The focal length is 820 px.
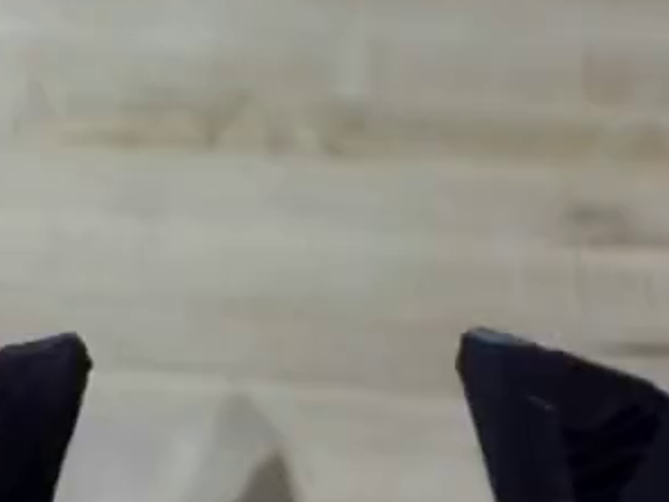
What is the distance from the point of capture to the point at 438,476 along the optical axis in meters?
0.413

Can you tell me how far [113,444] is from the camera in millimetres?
414

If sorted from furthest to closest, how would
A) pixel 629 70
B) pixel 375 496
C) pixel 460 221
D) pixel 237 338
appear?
pixel 629 70, pixel 460 221, pixel 237 338, pixel 375 496

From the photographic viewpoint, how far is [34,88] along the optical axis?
0.496 m

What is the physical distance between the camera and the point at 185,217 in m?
0.464

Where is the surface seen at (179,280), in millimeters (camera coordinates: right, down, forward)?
(-86, 16, 449)

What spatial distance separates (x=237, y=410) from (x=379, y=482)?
81 millimetres

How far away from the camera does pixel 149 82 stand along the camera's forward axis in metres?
0.499

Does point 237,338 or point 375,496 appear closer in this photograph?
point 375,496

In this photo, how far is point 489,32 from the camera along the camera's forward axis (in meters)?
0.517

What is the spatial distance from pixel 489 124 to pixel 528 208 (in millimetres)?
56

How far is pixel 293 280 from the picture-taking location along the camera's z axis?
45.1cm

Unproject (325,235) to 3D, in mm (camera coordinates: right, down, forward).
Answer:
(-6, -9, 461)

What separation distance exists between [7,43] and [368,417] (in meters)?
0.322

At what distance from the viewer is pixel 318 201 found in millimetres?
470

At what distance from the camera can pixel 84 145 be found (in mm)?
481

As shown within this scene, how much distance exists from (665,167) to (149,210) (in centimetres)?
29.1

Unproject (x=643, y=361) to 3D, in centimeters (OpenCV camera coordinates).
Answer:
(15.8, 5.8, 43.8)

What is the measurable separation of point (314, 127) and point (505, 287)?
0.471ft

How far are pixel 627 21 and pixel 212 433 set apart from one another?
1.143ft

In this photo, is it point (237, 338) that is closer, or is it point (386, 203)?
point (237, 338)

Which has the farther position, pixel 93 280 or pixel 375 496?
pixel 93 280

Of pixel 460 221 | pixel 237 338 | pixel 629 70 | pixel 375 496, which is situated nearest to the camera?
pixel 375 496
